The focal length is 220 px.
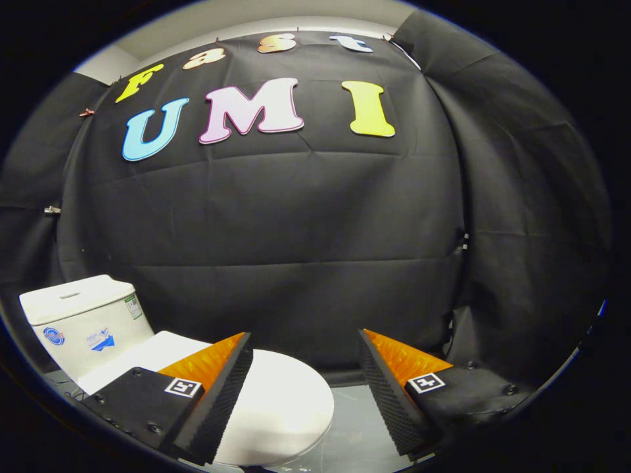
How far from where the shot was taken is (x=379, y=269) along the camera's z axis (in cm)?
68.8

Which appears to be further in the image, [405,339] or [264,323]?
[405,339]

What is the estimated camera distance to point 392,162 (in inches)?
26.30

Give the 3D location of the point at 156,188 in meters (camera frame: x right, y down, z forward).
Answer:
(-0.564, -0.206, 0.605)

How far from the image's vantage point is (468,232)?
67.8 centimetres

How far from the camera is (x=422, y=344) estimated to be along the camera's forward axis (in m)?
0.748

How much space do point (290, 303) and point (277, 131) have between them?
656 millimetres

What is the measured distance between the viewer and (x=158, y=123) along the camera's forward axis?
0.586 meters

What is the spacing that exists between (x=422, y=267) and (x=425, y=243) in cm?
9.8

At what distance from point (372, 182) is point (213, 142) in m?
0.559

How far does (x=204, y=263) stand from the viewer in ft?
2.084

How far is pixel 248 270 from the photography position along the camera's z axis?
651 mm

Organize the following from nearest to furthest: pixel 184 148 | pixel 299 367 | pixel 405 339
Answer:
pixel 299 367 < pixel 184 148 < pixel 405 339

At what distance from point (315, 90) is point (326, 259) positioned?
71.3cm

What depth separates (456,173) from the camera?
2.190 feet

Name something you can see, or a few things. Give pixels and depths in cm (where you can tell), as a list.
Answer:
- pale floor (351, 427)
- toilet lid (280, 406)
- white tank (83, 316)
- black cloth wall (286, 217): 65.5 cm

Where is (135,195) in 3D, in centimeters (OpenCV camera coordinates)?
(-67.4, -19.1, 59.3)

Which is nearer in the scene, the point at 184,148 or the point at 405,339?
the point at 184,148
